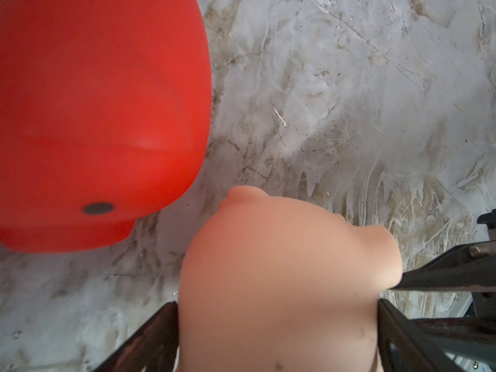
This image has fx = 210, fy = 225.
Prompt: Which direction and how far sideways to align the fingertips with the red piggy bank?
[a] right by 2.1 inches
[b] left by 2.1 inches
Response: [b]

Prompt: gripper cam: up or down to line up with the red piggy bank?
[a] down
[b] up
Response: [b]

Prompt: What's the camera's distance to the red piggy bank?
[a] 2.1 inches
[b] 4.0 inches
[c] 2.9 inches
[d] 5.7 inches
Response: [a]

